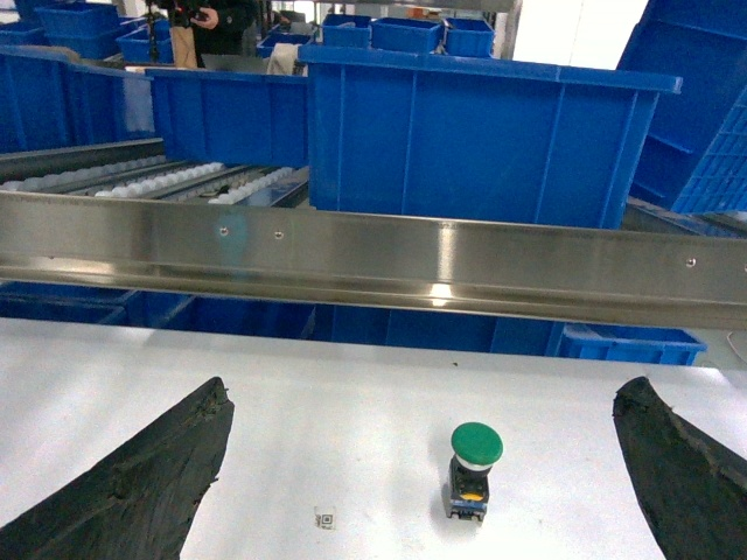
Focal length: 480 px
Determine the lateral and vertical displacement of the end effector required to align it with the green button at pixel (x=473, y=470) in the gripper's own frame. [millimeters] right: 53 mm, down: 207 mm
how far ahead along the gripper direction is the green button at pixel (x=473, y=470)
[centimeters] 14.9 cm
